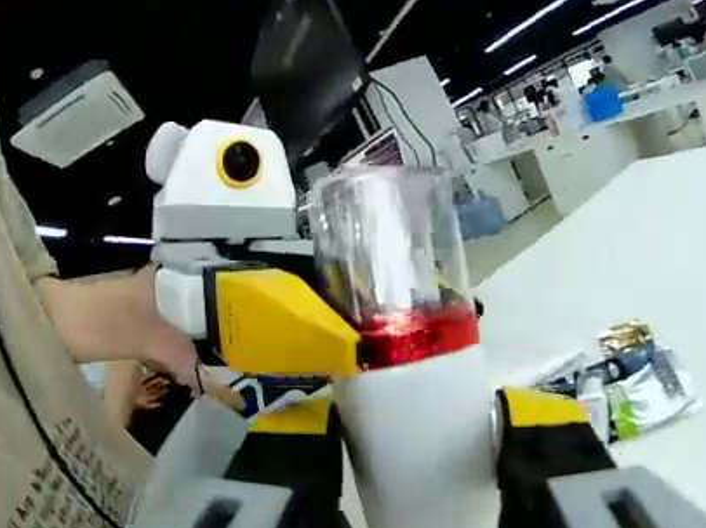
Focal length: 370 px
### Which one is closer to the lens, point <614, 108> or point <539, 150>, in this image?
Point <614, 108>.

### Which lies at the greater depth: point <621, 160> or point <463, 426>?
Point <621, 160>.

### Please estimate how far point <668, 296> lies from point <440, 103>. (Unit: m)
About 4.96m.

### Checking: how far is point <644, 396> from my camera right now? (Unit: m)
About 0.24m.

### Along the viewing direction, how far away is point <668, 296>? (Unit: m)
About 0.33m.

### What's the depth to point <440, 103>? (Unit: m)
About 4.64m.

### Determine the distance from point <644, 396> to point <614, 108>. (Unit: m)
About 2.85m.

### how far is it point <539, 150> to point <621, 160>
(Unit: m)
About 0.78m.

